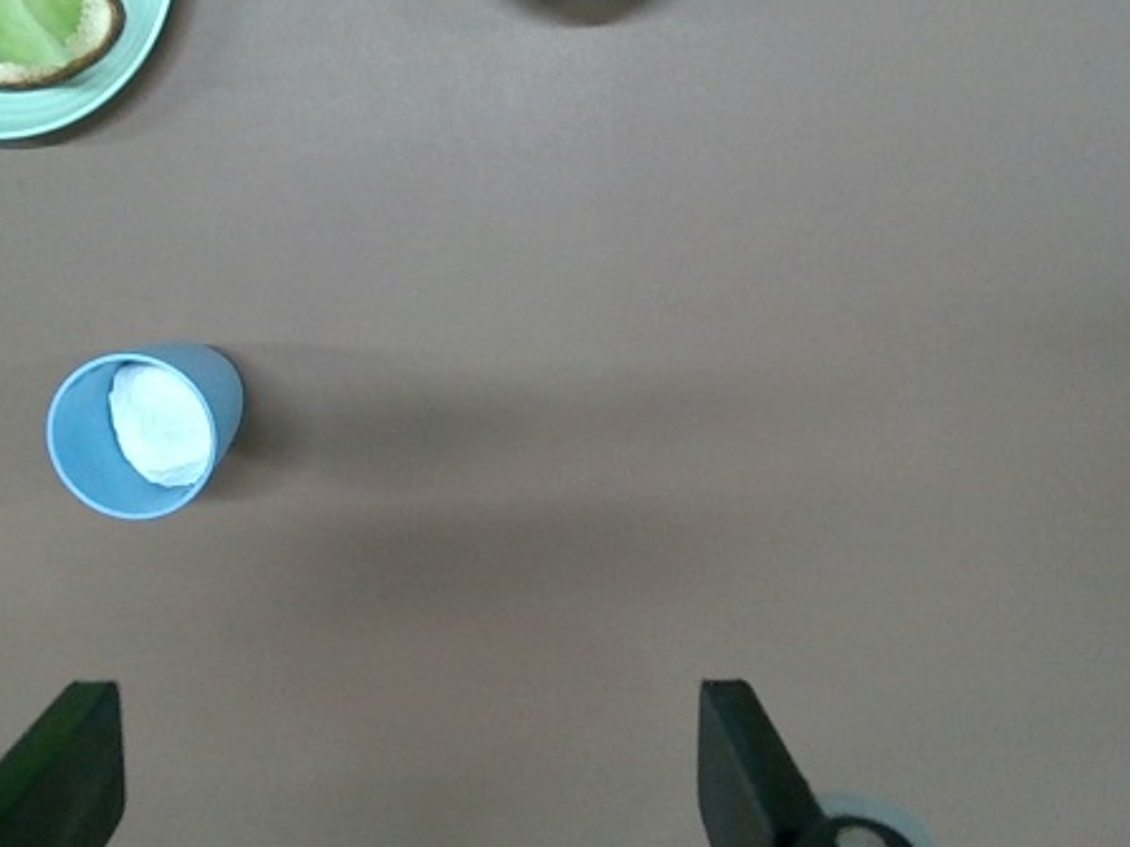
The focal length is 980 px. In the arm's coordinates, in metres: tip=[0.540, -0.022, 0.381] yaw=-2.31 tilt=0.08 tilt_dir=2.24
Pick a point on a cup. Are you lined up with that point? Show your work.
Cup: at (82, 446)
Going straight down, the gripper lands at: (466, 326)
Gap right in the picture: about -0.192 m
Gap up in the picture: about -0.046 m
Picture right, in the arm's axes = (cos(yaw), sin(yaw)) = (cos(-2.31), sin(-2.31)) = (-0.674, -0.739)
Picture up, in the arm's axes = (-sin(yaw), cos(yaw)) = (0.739, -0.674)
Move = gap right * picture right + gap up * picture up = -0.192 * (-0.674, -0.739) + (-0.046) * (0.739, -0.674) = (0.095, 0.173) m
Target = tip + move = (0.540, -0.022) + (0.095, 0.173) = (0.635, 0.151) m
Length of the move = sqrt(0.095^2 + 0.173^2) = 0.197 m
Lined up (within 0.02 m)? 0.197 >= 0.02, so no
